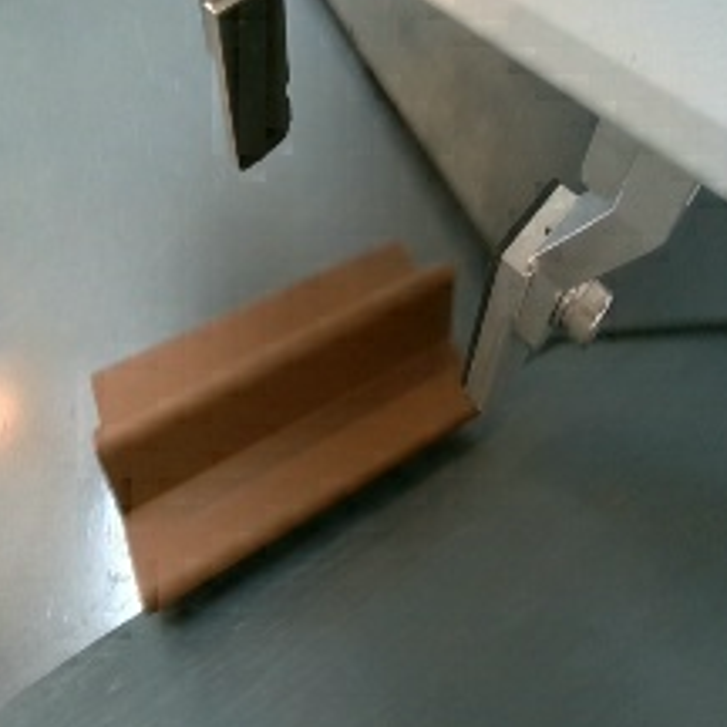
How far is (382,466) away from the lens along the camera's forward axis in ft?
0.475

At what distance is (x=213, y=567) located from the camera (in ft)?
0.419

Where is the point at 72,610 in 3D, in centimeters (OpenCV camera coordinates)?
(-8.6, 5.5, 15.1)

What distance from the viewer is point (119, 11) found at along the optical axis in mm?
262

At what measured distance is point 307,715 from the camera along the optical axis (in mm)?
104

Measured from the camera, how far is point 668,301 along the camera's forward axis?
178mm

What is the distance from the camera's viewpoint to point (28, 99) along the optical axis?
229 millimetres

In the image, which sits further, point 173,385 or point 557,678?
point 173,385

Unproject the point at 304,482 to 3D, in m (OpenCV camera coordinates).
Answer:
(-0.016, 0.024, 0.138)

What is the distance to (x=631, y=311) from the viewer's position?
0.184m

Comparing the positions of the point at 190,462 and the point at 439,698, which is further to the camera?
the point at 190,462

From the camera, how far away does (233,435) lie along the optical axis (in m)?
0.136

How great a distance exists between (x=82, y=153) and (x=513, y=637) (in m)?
0.220

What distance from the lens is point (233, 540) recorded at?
13.0cm

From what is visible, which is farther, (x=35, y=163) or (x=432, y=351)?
(x=35, y=163)

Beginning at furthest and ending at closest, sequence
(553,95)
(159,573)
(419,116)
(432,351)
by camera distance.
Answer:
(419,116), (553,95), (432,351), (159,573)

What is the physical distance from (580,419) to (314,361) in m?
0.078

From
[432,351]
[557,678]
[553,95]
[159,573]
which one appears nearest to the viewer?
[557,678]

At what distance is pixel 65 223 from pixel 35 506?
90mm

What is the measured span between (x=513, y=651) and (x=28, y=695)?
0.386 ft

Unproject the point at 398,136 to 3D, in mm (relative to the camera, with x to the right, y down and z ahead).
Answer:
(17, -81, 248)

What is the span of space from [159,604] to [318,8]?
9.72 inches
